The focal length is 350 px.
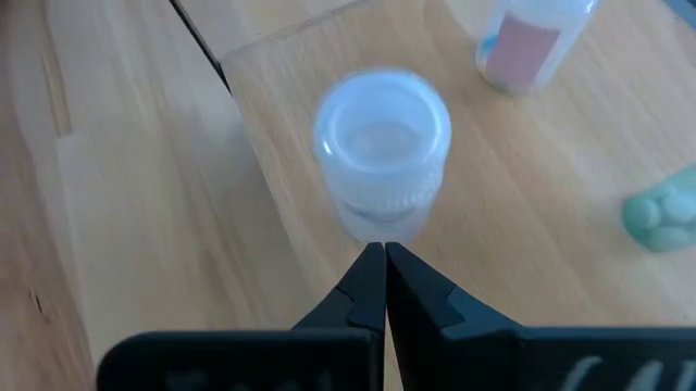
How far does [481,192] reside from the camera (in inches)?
5.38

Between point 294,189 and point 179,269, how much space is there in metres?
0.087

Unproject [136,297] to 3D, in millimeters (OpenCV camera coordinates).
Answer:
(-112, 52, 178)

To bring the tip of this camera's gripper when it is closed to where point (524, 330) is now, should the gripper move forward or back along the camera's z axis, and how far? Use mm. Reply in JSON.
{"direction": "back", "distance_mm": 74}

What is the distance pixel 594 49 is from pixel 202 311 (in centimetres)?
22.1

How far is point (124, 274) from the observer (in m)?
0.183

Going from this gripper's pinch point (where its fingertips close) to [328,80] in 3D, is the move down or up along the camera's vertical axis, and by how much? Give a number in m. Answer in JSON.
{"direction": "up", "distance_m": 0.071}

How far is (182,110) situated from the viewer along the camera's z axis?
0.712 ft

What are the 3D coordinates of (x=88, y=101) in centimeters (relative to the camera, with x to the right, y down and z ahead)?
(-17.2, -6.1, 22.5)

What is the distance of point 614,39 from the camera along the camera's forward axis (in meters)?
0.157

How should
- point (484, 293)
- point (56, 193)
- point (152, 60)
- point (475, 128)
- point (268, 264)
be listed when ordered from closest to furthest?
point (484, 293), point (475, 128), point (268, 264), point (56, 193), point (152, 60)

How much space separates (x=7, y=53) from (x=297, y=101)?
24.1 centimetres

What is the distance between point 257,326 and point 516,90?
6.28 inches

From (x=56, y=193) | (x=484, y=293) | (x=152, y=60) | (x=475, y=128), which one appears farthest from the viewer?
(x=152, y=60)

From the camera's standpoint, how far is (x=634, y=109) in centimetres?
14.5

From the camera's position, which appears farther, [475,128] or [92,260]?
[92,260]

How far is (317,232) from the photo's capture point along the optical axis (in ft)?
0.446

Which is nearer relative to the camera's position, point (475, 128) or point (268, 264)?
point (475, 128)

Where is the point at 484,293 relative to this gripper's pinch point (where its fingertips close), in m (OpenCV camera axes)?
(0.035, 0.016, 0.015)

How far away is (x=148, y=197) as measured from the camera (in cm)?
19.8

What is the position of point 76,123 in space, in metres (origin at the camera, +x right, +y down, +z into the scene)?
(-0.175, -0.046, 0.219)

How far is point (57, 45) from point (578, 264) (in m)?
0.338

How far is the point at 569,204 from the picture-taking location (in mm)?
132

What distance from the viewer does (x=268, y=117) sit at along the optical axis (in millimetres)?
155

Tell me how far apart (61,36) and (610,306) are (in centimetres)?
35.6

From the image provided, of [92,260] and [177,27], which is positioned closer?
[92,260]

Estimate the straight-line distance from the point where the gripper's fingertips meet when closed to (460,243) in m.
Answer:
0.036
